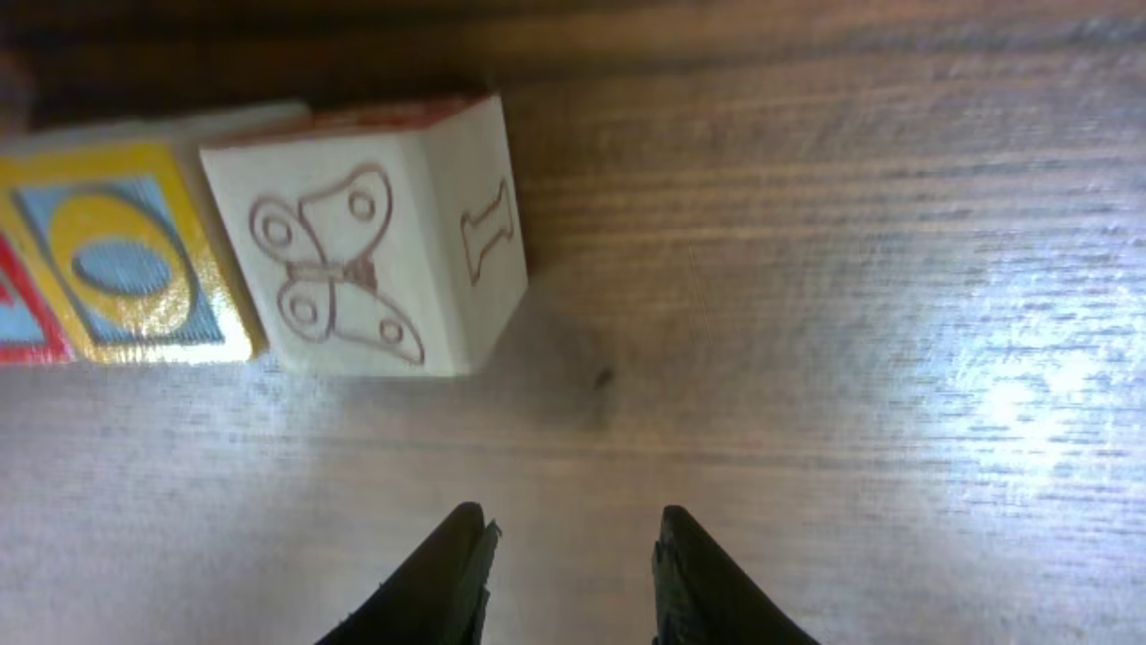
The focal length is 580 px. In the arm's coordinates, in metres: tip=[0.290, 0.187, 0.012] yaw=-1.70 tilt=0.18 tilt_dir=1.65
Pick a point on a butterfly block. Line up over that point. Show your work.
Butterfly block: pixel (367, 205)
Going straight down, the gripper lands at: (587, 447)
Error right in the picture ≈ -0.021 m
Error up in the picture ≈ 0.056 m
Picture right, in the arm's axes = (cos(yaw), sin(yaw)) = (cos(-1.70), sin(-1.70)) = (-0.129, -0.992)
Picture up, in the arm's axes = (-sin(yaw), cos(yaw)) = (0.992, -0.129)
Move = error right · picture right + error up · picture up = -0.021 · (-0.129, -0.992) + 0.056 · (0.992, -0.129) = (0.058, 0.014) m
New position = tip + move = (0.290, 0.187) + (0.058, 0.014) = (0.348, 0.201) m
Length of the move = √(0.058² + 0.014²) = 0.060 m
Lined up already (within 0.02 m)? 0.060 ≥ 0.02, so no
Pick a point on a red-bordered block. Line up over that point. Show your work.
Red-bordered block: pixel (49, 350)
Going straight down, the gripper lands at: (587, 447)
Error right in the picture ≈ -0.077 m
Error up in the picture ≈ 0.031 m
Picture right, in the arm's axes = (cos(yaw), sin(yaw)) = (cos(-1.70), sin(-1.70)) = (-0.129, -0.992)
Picture up, in the arm's axes = (-sin(yaw), cos(yaw)) = (0.992, -0.129)
Move = error right · picture right + error up · picture up = -0.077 · (-0.129, -0.992) + 0.031 · (0.992, -0.129) = (0.041, 0.072) m
New position = tip + move = (0.290, 0.187) + (0.041, 0.072) = (0.331, 0.259) m
Length of the move = √(0.041² + 0.072²) = 0.083 m
Lined up already (within 0.02 m)? 0.083 ≥ 0.02, so no
